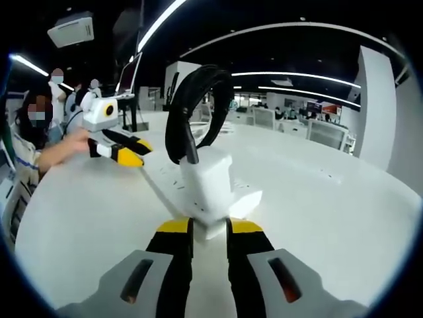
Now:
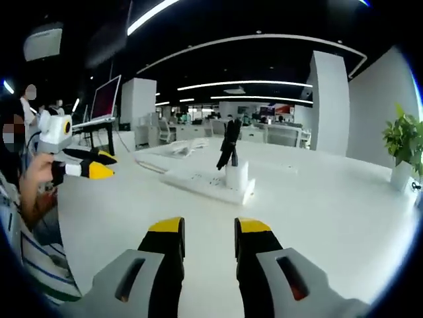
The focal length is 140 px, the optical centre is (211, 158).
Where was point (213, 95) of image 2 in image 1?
[260, 84]
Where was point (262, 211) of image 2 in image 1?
hidden
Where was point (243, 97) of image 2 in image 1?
[291, 90]
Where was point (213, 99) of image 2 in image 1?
[260, 88]
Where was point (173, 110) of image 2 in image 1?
hidden
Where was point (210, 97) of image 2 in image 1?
[257, 87]
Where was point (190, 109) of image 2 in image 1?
[237, 97]
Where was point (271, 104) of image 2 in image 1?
[319, 101]
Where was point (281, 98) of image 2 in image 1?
[328, 96]
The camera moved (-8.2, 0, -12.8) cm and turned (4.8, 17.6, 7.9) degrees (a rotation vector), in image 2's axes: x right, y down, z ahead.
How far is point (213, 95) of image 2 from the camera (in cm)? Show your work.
Same point in image 1: (260, 84)
Lens distortion: too large to triangulate
Depth ≈ 449.4 cm
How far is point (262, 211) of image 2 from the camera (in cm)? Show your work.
Same point in image 1: hidden, so can't triangulate
Depth ≈ 21.7 cm
